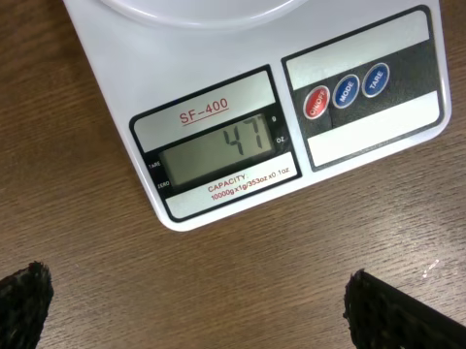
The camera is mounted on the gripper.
How far must I push the gripper forward so the fingertips line up with the scale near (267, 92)? No need to be exact. Use a full sentence.
Measured along the approach axis, the fingertips are short of the scale by 8 cm.

how far is the scale off the gripper centerline, left or right? No need to be exact. Use a full sentence.
With respect to the gripper tips, the lateral displacement of the scale is 3 cm right.

Do I correct left or right to get aligned with the red button? Use a full sentence.
To center on the red button, the arm must translate right.

